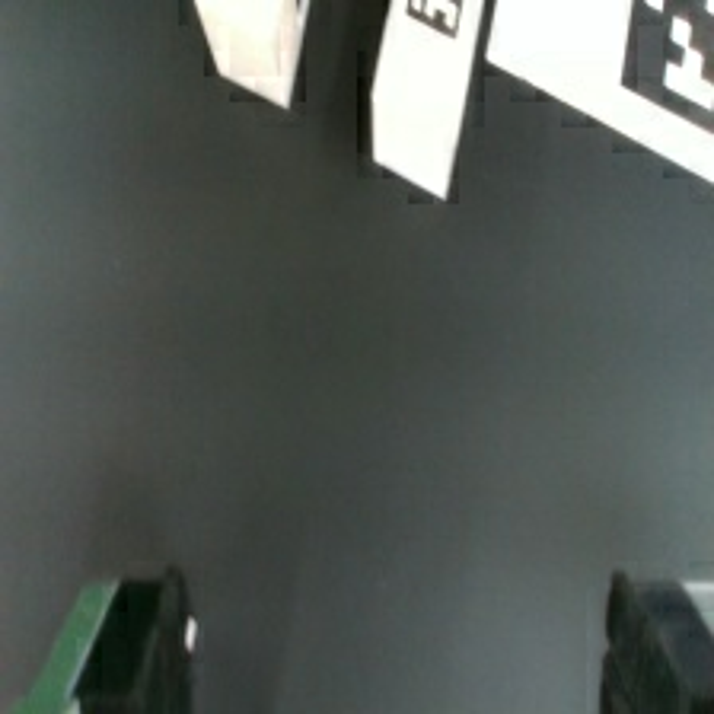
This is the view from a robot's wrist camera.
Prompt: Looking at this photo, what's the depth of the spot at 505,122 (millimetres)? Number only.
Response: 205

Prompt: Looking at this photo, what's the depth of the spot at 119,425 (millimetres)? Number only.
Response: 196

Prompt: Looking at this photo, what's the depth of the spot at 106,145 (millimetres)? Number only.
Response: 211

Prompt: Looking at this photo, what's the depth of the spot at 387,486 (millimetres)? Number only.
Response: 190

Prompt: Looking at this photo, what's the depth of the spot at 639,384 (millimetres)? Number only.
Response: 191

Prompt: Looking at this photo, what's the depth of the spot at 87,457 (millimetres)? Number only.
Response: 195

